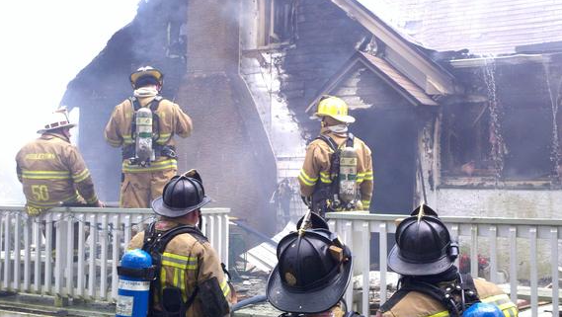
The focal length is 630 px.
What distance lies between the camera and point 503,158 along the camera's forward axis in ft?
33.3

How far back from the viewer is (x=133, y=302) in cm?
372

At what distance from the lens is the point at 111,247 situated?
24.1ft

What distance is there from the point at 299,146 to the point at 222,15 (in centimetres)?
317

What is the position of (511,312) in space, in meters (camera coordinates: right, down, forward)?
(1.01, 0.68, 2.78)

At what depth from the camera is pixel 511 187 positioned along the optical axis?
10.1m

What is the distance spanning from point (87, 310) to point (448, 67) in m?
6.90

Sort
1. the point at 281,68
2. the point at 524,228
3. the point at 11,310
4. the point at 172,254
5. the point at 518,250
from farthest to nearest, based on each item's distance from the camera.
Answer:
the point at 281,68 → the point at 518,250 → the point at 11,310 → the point at 524,228 → the point at 172,254

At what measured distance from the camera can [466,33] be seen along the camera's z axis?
37.3 ft

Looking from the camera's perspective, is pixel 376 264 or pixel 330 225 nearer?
pixel 330 225

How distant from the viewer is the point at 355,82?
10.8m

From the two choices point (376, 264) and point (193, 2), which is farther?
point (193, 2)

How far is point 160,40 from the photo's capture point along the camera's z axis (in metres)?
14.1

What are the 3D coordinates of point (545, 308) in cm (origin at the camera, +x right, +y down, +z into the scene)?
(230, 130, 549)

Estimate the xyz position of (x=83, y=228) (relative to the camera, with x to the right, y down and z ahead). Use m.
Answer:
(-1.98, 0.70, 6.27)

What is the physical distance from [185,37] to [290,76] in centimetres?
294

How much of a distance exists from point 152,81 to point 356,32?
5688 mm

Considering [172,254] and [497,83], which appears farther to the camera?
[497,83]

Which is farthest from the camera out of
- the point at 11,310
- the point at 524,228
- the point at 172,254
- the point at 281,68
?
the point at 281,68

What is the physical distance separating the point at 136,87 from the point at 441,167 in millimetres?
5816

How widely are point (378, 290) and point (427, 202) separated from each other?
195 inches

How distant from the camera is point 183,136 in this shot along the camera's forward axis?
689 centimetres

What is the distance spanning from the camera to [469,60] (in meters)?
9.95
